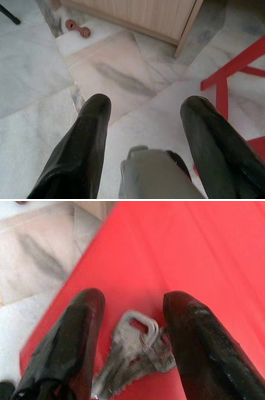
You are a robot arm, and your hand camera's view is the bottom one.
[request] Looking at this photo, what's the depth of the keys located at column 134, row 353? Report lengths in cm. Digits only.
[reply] 9.8
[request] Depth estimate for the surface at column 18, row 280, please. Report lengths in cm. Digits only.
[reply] 58.7
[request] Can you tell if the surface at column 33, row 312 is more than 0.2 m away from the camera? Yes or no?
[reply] yes
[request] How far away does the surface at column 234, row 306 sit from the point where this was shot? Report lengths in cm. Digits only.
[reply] 10.9
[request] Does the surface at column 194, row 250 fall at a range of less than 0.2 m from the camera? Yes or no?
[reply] yes
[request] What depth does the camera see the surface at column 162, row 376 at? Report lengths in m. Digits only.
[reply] 0.101
